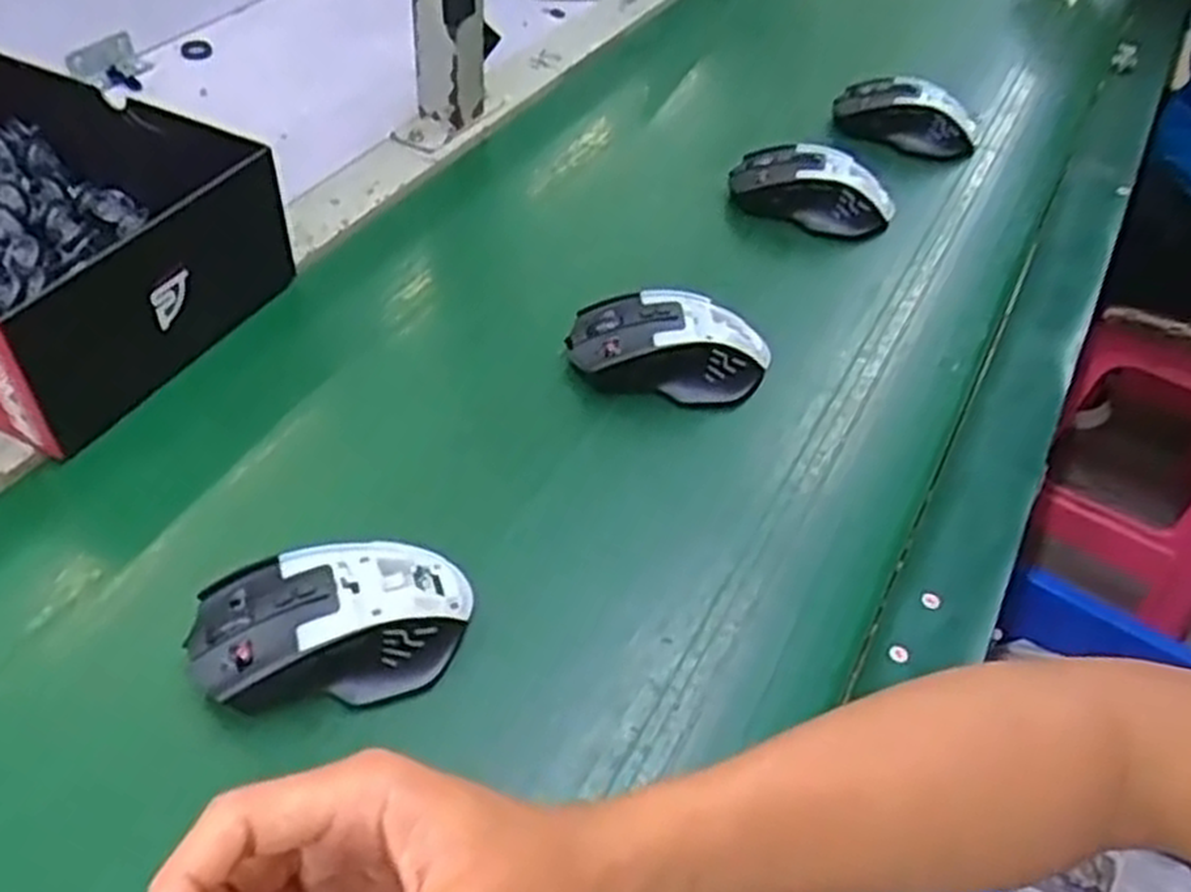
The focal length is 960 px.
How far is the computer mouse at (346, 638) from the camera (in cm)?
41.6
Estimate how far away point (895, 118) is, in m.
0.748
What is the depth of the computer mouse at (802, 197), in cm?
68.3
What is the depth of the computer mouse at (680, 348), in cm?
55.3
